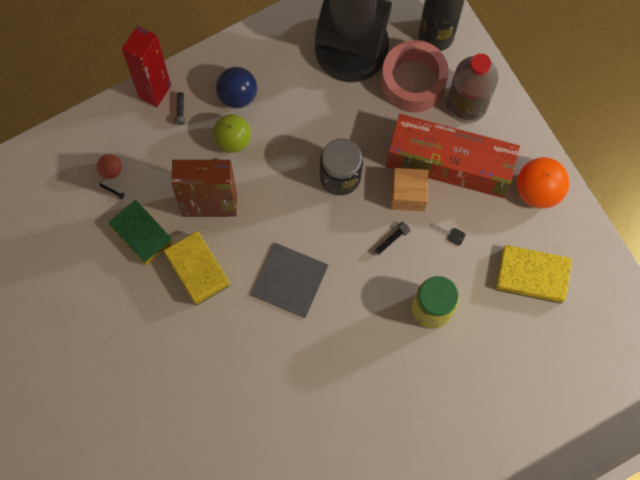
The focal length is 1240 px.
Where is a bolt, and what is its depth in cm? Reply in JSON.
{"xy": [180, 109], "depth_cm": 198.0}
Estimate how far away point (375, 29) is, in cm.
188.0
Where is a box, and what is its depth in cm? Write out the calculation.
Position in the image: (204, 187)
Edge pixels: (173, 188), (235, 188)
Apparent span = 235 - 173 = 62 px
Real span ≈ 9.0 cm
Depth = focal length * real span / apparent span = 1240 * 9.0 / 62 = 180.0 cm
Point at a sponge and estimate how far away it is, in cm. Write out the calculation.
Position in the image: (196, 268)
Edge pixels: (180, 240), (213, 295)
Apparent span = sqrt((213 - 180)^2 + (295 - 240)^2) = 64 px
Real span ≈ 9.9 cm
Depth = focal length * real span / apparent span = 1240 * 9.9 / 64 = 191.8 cm
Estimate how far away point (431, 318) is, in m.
1.830
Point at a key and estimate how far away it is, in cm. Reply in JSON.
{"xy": [452, 234], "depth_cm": 194.0}
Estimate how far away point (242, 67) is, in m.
1.966
